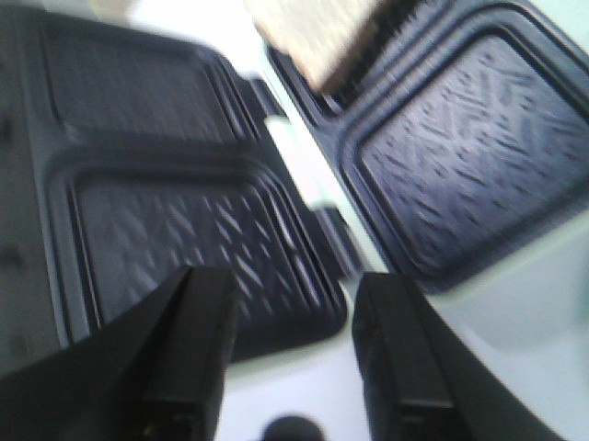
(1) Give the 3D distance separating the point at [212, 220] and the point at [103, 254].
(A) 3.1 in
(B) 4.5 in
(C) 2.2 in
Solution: C
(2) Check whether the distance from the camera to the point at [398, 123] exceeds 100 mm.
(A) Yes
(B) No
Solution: A
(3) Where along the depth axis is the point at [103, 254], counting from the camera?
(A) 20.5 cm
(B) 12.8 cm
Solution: A
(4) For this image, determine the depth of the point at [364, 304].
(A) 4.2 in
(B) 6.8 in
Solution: A
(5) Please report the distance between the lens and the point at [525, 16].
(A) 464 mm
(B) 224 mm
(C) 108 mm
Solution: B
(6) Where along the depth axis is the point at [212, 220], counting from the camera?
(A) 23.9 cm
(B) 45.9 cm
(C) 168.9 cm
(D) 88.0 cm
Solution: A
